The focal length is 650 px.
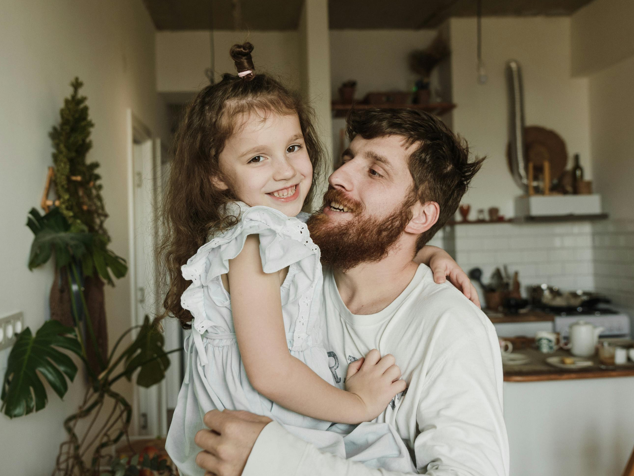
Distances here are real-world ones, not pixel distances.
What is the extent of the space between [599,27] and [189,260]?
15.5 feet

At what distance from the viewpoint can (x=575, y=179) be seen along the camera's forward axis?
5.18 m

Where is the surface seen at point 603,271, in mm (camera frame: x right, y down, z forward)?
(2286, 265, 5097)

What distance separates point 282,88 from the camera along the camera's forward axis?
1299 millimetres

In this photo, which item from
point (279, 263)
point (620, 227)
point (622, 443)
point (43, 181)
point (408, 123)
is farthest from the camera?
point (620, 227)

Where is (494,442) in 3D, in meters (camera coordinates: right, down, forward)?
(0.30, 0.35, 1.08)

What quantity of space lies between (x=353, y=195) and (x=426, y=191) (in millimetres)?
163

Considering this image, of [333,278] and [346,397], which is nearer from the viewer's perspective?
[346,397]

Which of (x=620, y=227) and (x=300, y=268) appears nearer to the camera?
(x=300, y=268)

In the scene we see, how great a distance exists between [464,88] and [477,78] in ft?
0.43

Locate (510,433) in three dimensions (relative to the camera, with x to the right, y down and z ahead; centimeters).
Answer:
(87, 88, 288)

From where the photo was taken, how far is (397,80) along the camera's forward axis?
5.51m

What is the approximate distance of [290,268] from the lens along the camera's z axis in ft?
3.81

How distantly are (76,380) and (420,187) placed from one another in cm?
196

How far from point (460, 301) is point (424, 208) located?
0.88 ft

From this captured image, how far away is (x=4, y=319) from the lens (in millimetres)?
2012

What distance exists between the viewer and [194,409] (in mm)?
1244

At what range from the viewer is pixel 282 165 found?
49.3 inches

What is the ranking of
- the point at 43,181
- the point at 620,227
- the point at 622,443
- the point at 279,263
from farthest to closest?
the point at 620,227 > the point at 622,443 > the point at 43,181 > the point at 279,263

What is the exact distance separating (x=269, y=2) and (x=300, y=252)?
4159 millimetres

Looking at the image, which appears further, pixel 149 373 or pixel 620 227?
pixel 620 227

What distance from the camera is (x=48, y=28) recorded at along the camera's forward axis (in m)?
2.58

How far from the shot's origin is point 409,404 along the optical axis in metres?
1.18
